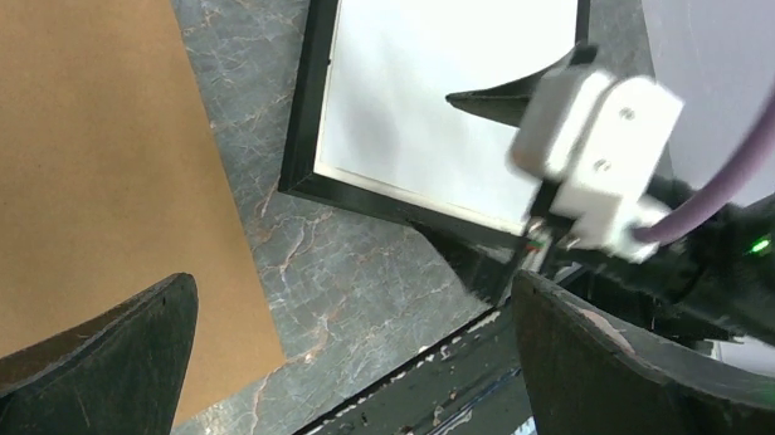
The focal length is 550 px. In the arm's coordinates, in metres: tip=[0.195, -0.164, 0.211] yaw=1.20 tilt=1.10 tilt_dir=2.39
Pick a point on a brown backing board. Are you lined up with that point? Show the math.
Brown backing board: pixel (22, 180)
Spot straight below the gripper: (144, 274)
Gap right in the image ~ -0.063 m
Gap up in the image ~ 0.049 m
Image right, in the arm's axes = (cos(yaw), sin(yaw)) = (cos(1.20), sin(1.20)) = (0.362, 0.932)
Image up, in the arm's axes = (-sin(yaw), cos(yaw)) = (-0.932, 0.362)
Move = gap right * image right + gap up * image up = -0.063 * (0.362, 0.932) + 0.049 * (-0.932, 0.362) = (-0.068, -0.041) m
Goal = tip + move = (0.195, -0.164) + (-0.068, -0.041) = (0.127, -0.205) m
Distance to move = sqrt((-0.068)**2 + (-0.041)**2) = 0.079 m
Lined up (within 0.02 m)? 0.079 >= 0.02, so no
